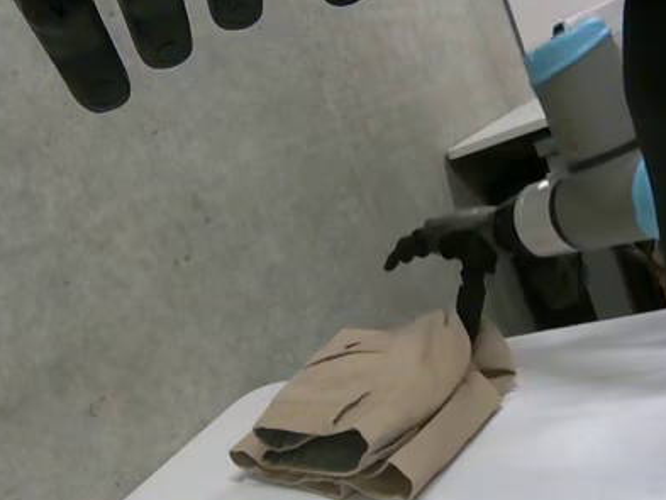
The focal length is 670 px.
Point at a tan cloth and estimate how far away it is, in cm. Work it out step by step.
Position in the image: (385, 405)
Opposite edges: (305, 489), (460, 326)
Size in the image = √((460 - 305)² + (489 - 326)²) = 225 px
Real size ≈ 20.3 cm
Distance = focal length × real size / size in the image = 670 × 20.3 / 225 = 60.4 cm
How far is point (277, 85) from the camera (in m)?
1.191
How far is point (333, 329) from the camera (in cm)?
116.3
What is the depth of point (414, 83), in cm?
168.9
